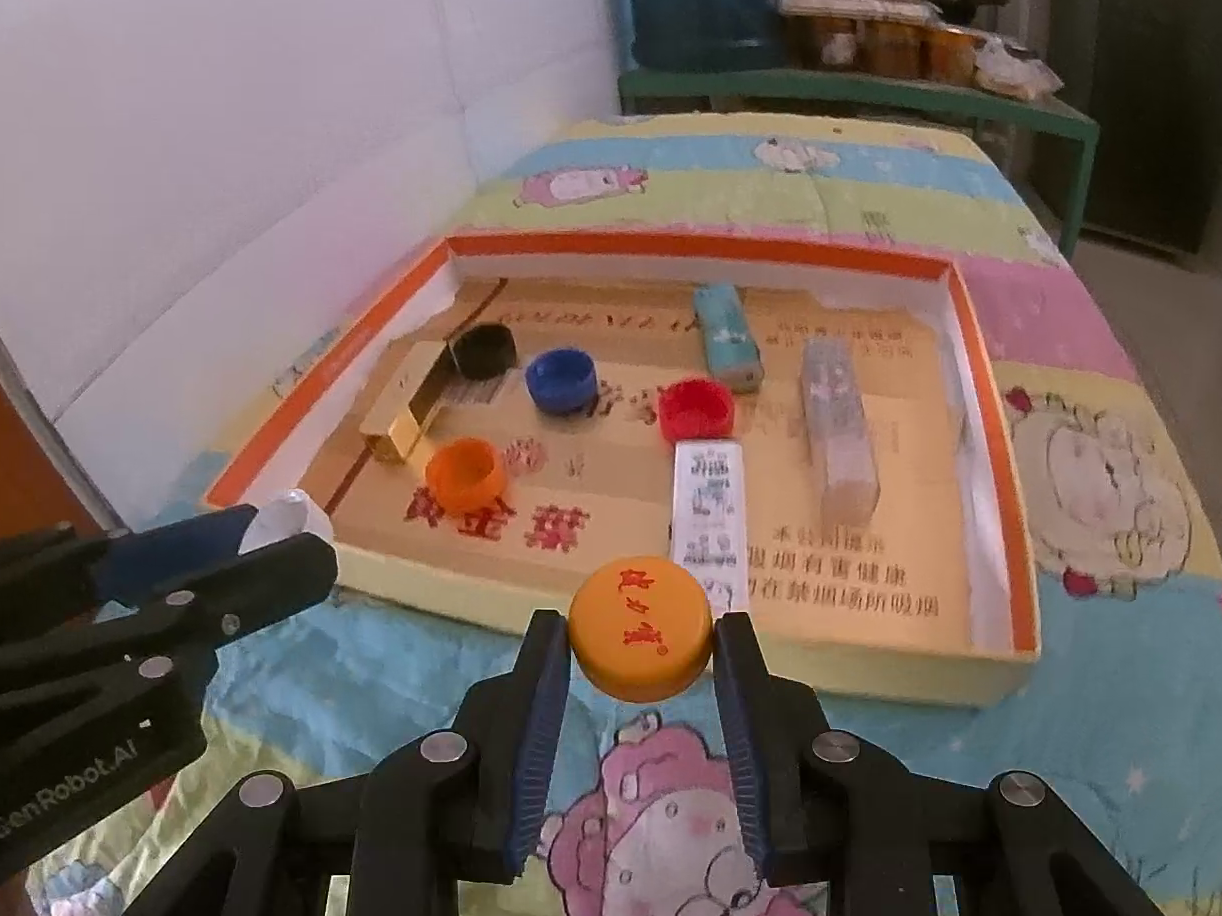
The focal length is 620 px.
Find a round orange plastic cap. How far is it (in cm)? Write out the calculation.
Location: (640, 628)
Endpoints: (641, 556), (641, 703)
Size in the image = 703 - 556 = 147 px
Physical size ≈ 3.0 cm
Depth = focal length × physical size / size in the image = 620 × 3.0 / 147 = 12.7 cm
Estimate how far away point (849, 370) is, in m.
0.236
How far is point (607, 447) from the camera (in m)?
0.245
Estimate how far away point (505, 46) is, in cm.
52.9
